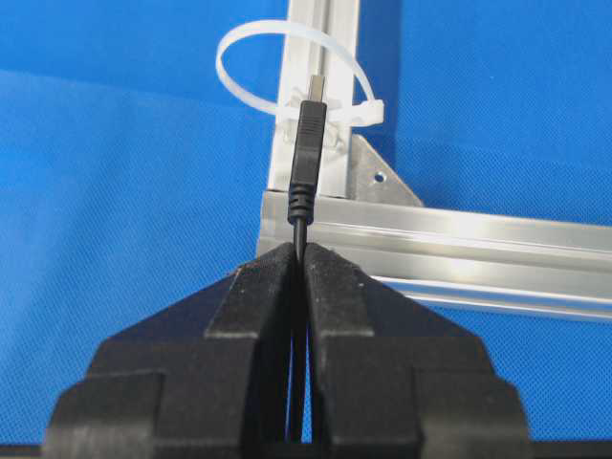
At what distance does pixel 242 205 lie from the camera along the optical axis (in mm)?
253

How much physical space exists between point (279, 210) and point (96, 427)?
16.5 centimetres

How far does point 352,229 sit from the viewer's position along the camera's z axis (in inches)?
8.93

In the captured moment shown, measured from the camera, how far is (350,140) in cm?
23.7

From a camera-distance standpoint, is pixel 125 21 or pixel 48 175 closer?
pixel 48 175

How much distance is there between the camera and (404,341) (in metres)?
0.081

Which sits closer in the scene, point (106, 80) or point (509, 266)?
point (509, 266)

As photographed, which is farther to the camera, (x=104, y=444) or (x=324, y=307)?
(x=324, y=307)

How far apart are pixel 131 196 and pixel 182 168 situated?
2.3 centimetres

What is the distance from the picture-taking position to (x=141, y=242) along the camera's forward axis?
24.4 cm

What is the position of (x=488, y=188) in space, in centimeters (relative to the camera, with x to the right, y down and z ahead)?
(7.9, -2.1, 26.5)

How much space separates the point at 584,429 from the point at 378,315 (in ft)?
0.567

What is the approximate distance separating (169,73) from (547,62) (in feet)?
0.574

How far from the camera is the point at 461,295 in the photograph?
0.228 meters

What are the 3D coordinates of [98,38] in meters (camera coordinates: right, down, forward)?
(-0.091, -0.089, 0.278)

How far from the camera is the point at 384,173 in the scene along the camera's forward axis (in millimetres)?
237

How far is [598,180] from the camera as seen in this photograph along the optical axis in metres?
0.269
